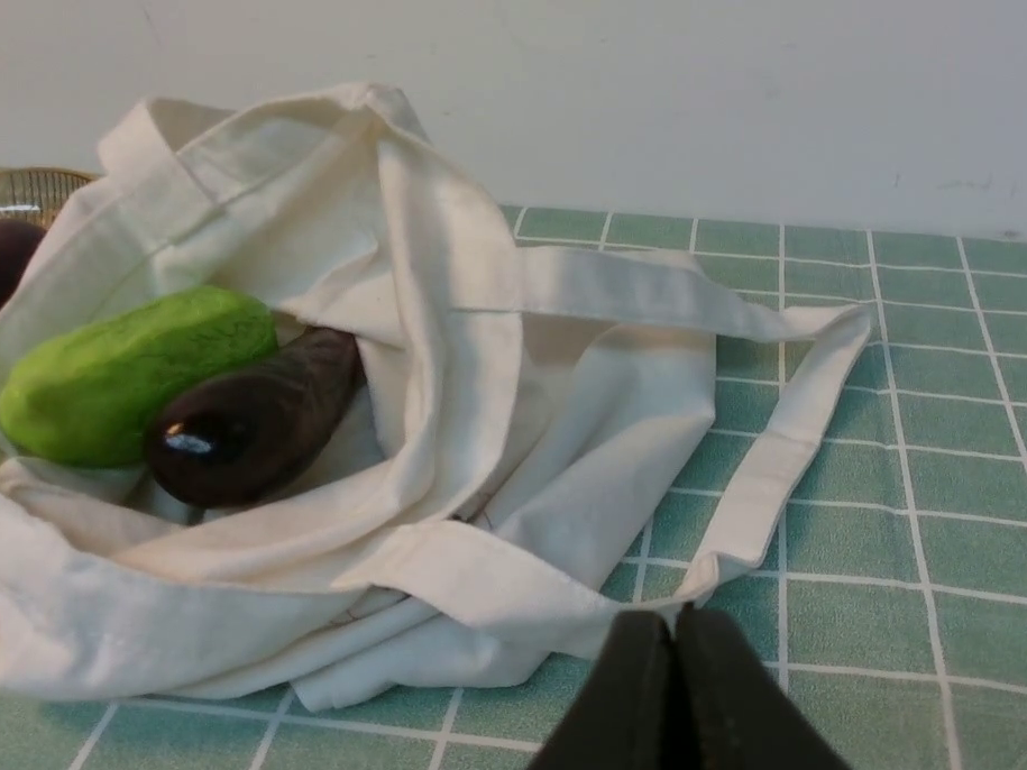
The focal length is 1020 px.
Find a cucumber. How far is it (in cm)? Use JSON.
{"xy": [86, 391], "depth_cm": 31.5}
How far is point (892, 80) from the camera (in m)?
0.514
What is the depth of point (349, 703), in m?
0.298
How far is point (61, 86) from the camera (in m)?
0.554
